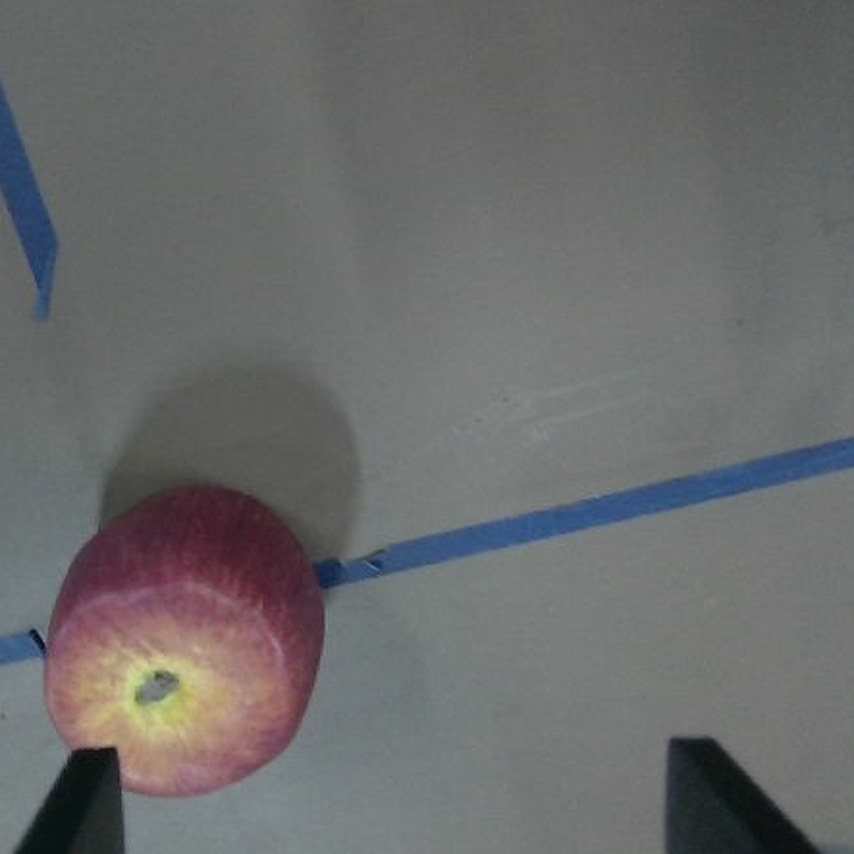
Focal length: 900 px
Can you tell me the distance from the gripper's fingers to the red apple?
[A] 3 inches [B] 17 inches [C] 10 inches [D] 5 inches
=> [A]
